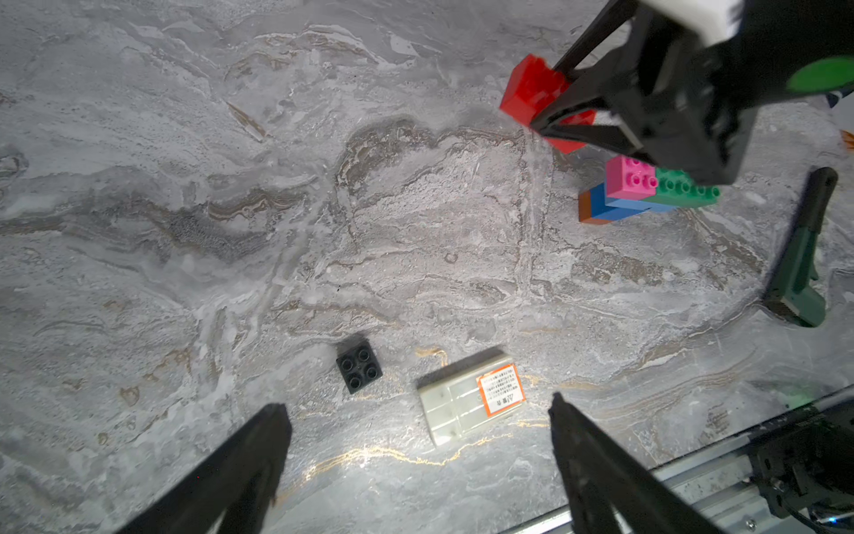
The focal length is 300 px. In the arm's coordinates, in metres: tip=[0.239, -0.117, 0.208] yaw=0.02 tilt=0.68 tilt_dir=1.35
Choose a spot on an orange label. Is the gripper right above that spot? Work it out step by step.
Orange label: pixel (503, 390)
Going straight down, the gripper lands at: (382, 349)
Error right in the image ≈ 0.113 m
Error up in the image ≈ -0.037 m
Image right, in the arm's axes = (cos(yaw), sin(yaw)) = (cos(0.02), sin(0.02)) = (1.000, 0.020)
Image up, in the arm's axes = (-sin(yaw), cos(yaw)) = (-0.020, 1.000)
Move = error right × image right + error up × image up = 0.113 × (1.000, 0.020) + (-0.037) × (-0.020, 1.000) = (0.114, -0.035) m
Goal = tip + move = (0.239, -0.117) + (0.114, -0.035) = (0.353, -0.152) m
Length of the move = √(0.114² + (-0.035)²) = 0.119 m
Lined up (within 0.02 m)? 0.119 ≥ 0.02, so no
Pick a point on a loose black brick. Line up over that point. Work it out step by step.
Loose black brick: pixel (359, 365)
Going straight down, the gripper lands at: (382, 349)
Error right in the image ≈ -0.021 m
Error up in the image ≈ -0.011 m
Image right, in the arm's axes = (cos(yaw), sin(yaw)) = (cos(0.02), sin(0.02)) = (1.000, 0.020)
Image up, in the arm's axes = (-sin(yaw), cos(yaw)) = (-0.020, 1.000)
Move = error right × image right + error up × image up = -0.021 × (1.000, 0.020) + (-0.011) × (-0.020, 1.000) = (-0.021, -0.011) m
Goal = tip + move = (0.239, -0.117) + (-0.021, -0.011) = (0.218, -0.128) m
Length of the move = √((-0.021)² + (-0.011)²) = 0.024 m
Lined up to begin with (within 0.02 m)? 0.024 ≥ 0.02, so no
